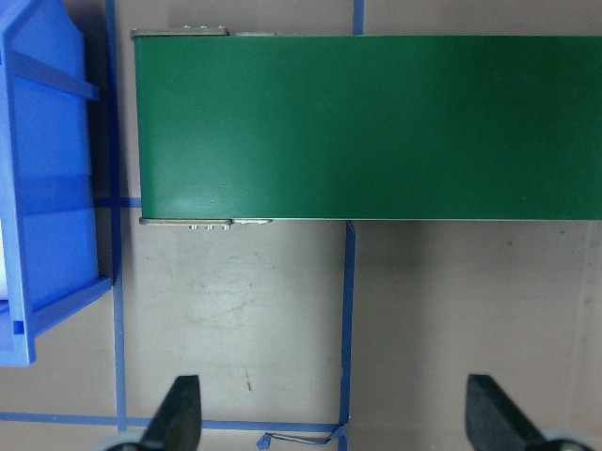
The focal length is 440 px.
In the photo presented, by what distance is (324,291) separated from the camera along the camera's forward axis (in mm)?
450

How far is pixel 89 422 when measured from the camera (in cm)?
47.2

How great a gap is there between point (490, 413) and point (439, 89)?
290mm

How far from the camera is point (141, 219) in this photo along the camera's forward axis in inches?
14.75

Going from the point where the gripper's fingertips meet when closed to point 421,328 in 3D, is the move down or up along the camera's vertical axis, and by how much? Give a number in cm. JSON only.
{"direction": "down", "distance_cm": 4.8}

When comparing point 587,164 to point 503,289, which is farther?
point 503,289

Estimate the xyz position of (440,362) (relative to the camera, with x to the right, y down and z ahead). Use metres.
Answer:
(0.144, 0.141, 0.457)

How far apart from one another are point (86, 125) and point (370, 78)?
0.274 metres

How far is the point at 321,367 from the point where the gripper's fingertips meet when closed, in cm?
31.3

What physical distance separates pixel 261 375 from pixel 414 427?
17.3 cm

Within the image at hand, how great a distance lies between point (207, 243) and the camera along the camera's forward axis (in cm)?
44.7

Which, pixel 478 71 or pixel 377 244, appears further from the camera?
pixel 377 244

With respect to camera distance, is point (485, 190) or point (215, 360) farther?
point (215, 360)

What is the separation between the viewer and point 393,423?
1.528 ft

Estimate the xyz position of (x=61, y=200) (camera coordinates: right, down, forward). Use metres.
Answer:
(-0.212, -0.023, 0.381)

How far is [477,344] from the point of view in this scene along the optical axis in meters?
0.454

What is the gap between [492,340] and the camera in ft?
1.486

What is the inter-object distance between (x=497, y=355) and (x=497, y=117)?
0.248 metres

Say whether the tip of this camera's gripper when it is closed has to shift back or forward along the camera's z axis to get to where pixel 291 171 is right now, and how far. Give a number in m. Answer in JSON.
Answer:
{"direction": "forward", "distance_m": 0.207}

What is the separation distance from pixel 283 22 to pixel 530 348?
414 mm

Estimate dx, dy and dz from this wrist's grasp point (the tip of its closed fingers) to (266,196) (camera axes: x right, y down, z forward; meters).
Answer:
(-0.044, -0.083, 0.209)

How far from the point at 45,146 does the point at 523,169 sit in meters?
0.393

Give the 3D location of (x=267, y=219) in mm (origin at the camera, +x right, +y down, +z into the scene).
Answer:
(-31, -7, 372)

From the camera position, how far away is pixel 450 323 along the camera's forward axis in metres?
0.452

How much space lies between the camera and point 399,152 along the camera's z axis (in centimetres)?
36.3
